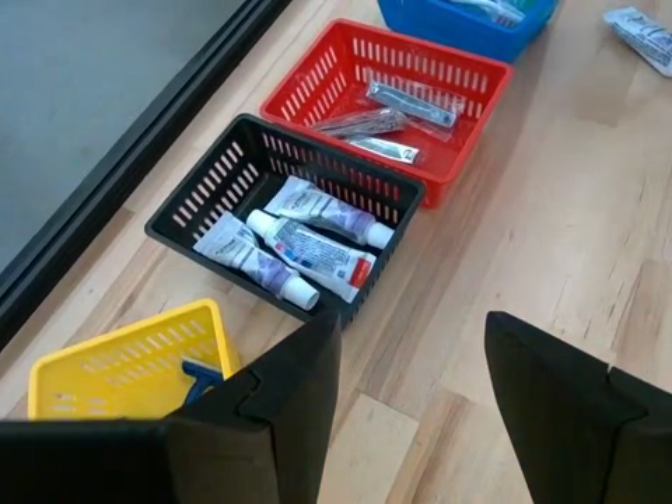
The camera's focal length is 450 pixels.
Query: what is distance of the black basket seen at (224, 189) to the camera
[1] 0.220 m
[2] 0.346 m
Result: 2
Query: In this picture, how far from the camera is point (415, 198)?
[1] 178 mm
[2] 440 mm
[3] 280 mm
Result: 3
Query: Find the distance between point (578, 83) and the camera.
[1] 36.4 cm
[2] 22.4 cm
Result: 1
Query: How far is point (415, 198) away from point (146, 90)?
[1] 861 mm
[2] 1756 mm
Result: 2
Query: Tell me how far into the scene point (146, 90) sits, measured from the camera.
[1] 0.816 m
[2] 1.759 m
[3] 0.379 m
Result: 2
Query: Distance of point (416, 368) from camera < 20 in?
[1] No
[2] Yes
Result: 2
